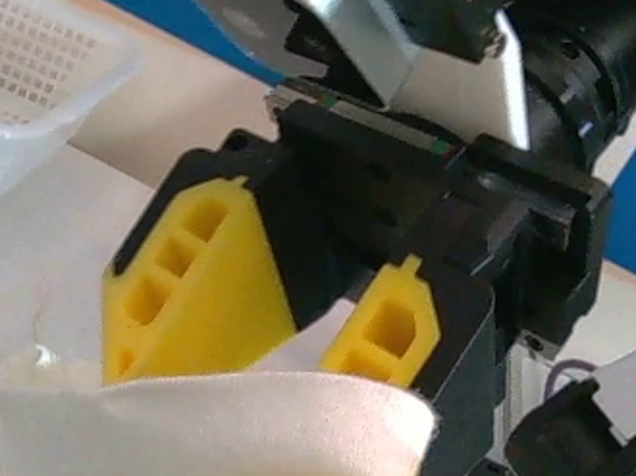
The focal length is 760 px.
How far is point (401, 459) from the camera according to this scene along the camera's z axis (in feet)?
0.272

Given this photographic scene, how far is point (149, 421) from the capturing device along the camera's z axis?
0.335 ft

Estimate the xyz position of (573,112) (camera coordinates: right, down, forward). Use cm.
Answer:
(6.9, -3.4, 19.8)

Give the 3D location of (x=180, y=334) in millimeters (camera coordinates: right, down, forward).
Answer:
(-31, 22, 178)

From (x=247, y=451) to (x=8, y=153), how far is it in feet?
1.641

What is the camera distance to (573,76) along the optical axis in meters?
0.203

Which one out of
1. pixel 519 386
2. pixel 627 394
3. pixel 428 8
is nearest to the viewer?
pixel 428 8

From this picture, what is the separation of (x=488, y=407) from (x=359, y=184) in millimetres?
61

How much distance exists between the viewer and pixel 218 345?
190 millimetres

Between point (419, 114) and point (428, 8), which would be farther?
point (419, 114)

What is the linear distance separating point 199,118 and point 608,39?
0.579 metres

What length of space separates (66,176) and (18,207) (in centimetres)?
7.4

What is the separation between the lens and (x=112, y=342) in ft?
0.582

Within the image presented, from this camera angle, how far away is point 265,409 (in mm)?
90

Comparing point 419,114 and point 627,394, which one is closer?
point 419,114

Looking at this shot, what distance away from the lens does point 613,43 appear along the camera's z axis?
212 millimetres

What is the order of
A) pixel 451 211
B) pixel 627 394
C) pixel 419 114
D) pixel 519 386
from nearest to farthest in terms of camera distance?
pixel 451 211
pixel 419 114
pixel 627 394
pixel 519 386

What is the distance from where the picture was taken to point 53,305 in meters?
0.550

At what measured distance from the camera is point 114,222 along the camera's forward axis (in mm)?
663

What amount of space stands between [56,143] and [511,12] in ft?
1.671

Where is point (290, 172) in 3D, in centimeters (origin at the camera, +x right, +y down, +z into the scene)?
(-0.7, -1.6, 19.1)

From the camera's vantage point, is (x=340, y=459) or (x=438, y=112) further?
(x=438, y=112)

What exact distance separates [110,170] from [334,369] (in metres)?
0.616
